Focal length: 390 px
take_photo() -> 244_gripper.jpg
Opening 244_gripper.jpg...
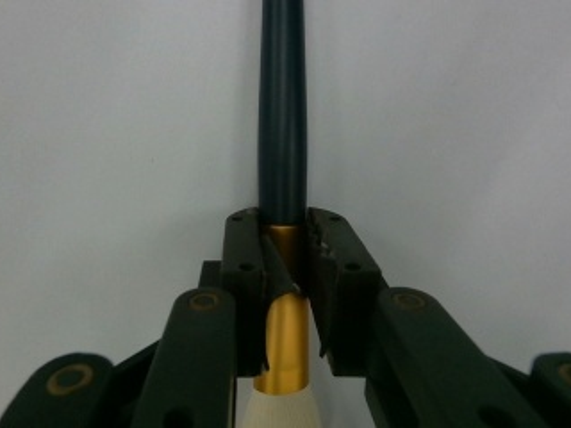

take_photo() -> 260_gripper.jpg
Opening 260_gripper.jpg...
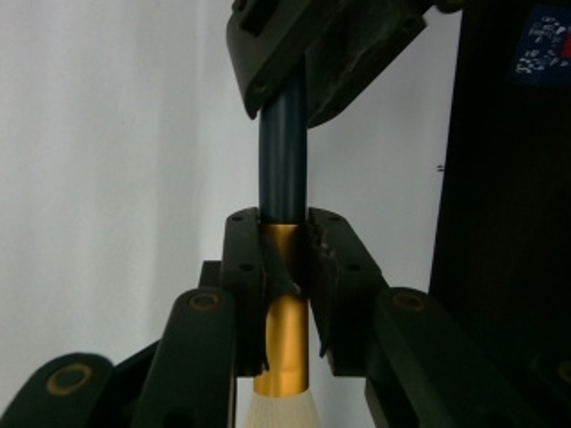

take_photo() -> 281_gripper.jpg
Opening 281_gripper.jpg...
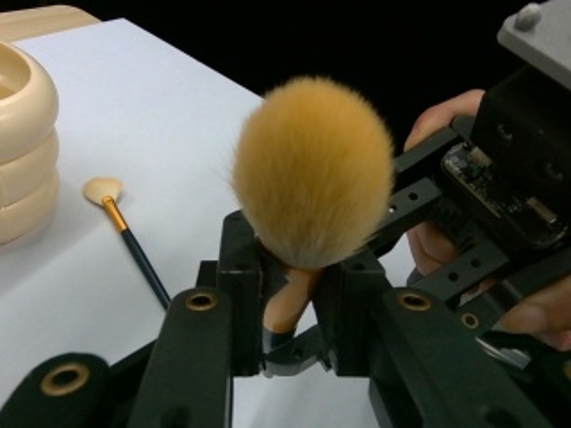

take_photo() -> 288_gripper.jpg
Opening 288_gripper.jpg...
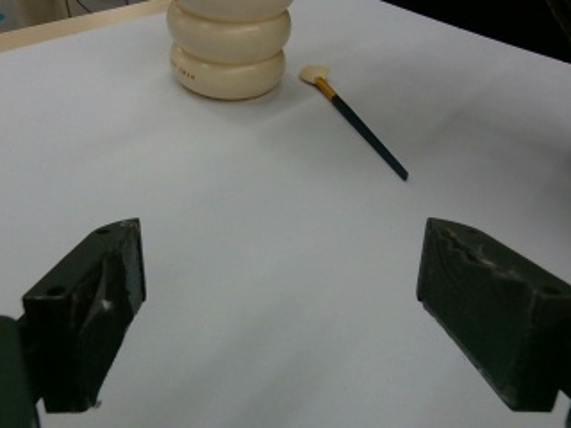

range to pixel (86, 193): 234 mm
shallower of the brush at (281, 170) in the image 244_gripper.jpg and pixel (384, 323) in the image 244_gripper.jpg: pixel (384, 323) in the image 244_gripper.jpg
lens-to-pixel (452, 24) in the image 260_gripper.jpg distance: 171 mm
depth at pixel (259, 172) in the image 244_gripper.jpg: 99 mm
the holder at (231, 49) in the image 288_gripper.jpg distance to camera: 287 mm
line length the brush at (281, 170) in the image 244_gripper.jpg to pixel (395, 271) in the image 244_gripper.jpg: 53 mm
